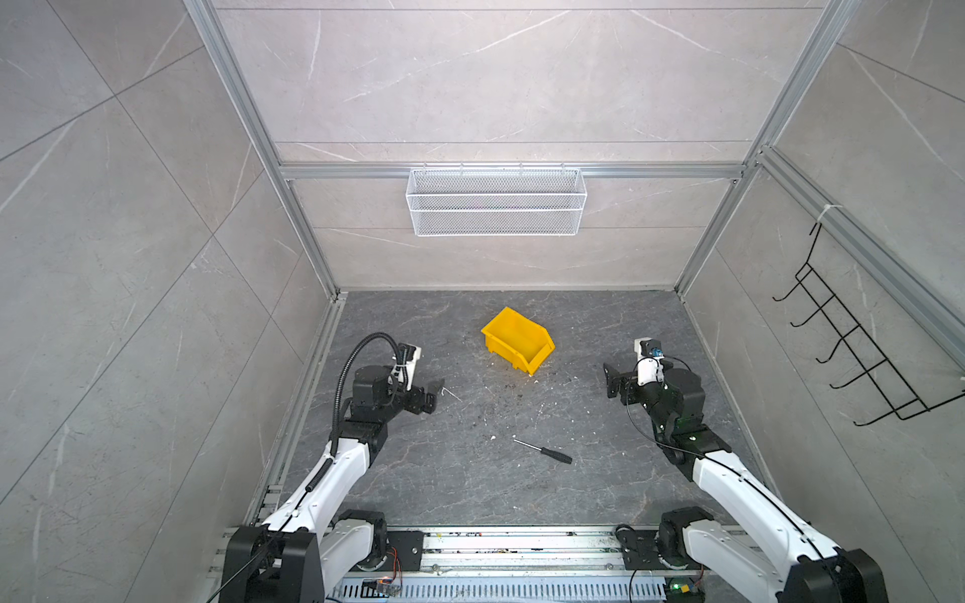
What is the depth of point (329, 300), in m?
1.275
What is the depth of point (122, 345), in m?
0.558
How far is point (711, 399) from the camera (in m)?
0.981
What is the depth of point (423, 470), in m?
0.859
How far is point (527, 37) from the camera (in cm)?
73.5
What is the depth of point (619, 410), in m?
0.957
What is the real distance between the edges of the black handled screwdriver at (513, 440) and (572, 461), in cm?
14.7
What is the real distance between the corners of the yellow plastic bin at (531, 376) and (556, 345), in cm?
12.4
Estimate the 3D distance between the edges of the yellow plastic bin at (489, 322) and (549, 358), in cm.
19.6
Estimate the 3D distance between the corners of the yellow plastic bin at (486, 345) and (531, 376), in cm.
15.2
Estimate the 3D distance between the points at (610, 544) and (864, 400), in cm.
55.3
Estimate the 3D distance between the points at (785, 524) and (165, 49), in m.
1.186
